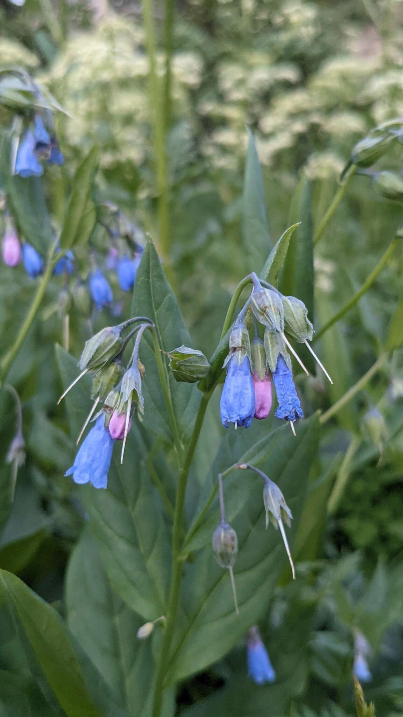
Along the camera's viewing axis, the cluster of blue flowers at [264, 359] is 5.1 inches out.
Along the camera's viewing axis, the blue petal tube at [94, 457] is 5.4 inches out.
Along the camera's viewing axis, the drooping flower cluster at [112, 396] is 5.3 inches out.
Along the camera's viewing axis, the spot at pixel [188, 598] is 6.3 inches out.
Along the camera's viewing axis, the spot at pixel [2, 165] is 7.1 inches out.
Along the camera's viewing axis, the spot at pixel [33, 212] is 7.4 inches out.
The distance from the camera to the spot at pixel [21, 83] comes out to 6.9 inches.
